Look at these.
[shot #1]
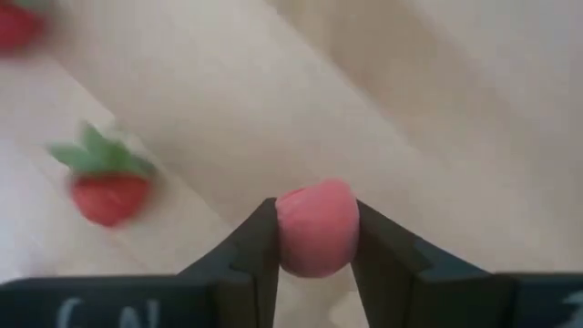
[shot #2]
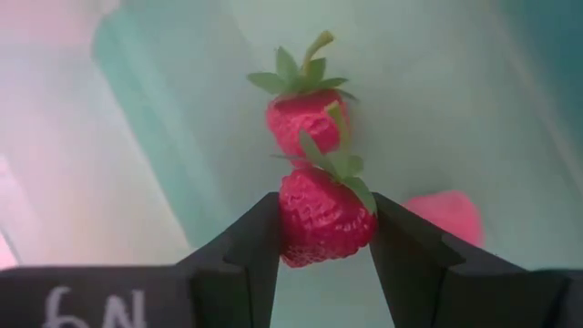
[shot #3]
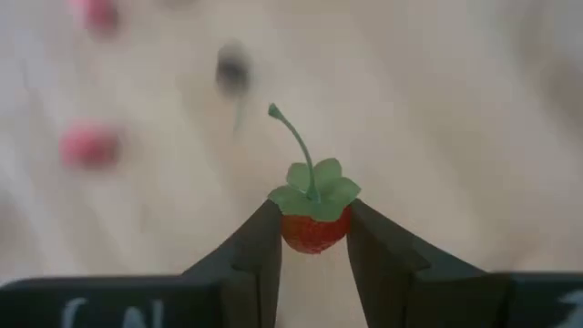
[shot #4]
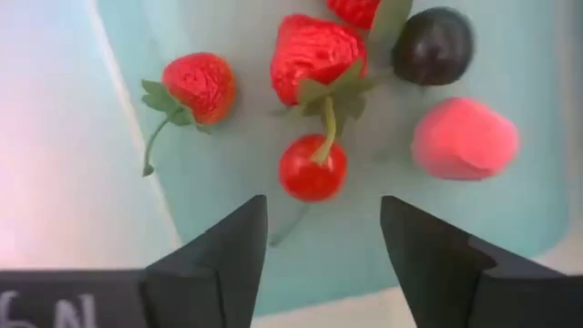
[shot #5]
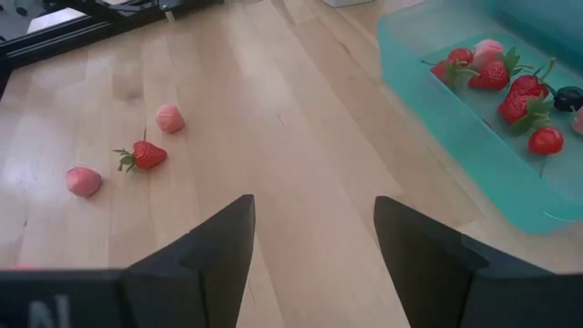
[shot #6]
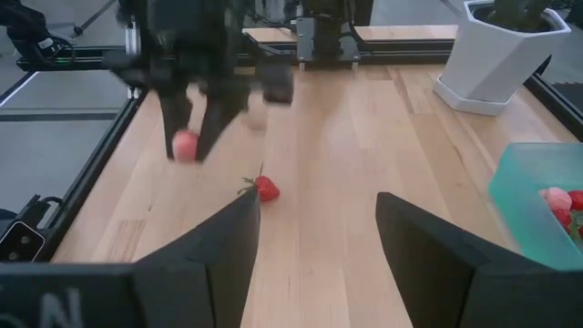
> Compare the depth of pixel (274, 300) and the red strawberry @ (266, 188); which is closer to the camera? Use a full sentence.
Comparing pixel (274, 300) and the red strawberry @ (266, 188), the smaller distance from the camera belongs to pixel (274, 300).
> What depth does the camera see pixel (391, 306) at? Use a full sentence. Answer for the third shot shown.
Seen from the camera, pixel (391, 306) lies at a depth of 67 millimetres.
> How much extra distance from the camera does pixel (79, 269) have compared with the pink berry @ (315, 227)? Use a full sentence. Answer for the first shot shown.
Relative to the pink berry @ (315, 227), pixel (79, 269) is further back by 72 millimetres.
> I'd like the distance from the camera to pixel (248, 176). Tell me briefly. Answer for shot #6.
The camera sees pixel (248, 176) at a depth of 411 millimetres.
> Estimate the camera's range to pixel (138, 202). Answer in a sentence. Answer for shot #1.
The distance from the camera to pixel (138, 202) comes out to 134 millimetres.
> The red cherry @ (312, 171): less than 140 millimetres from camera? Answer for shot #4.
yes
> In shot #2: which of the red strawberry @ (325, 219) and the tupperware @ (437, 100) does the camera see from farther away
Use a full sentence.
Between the red strawberry @ (325, 219) and the tupperware @ (437, 100), the object deeper in the scene is the tupperware.
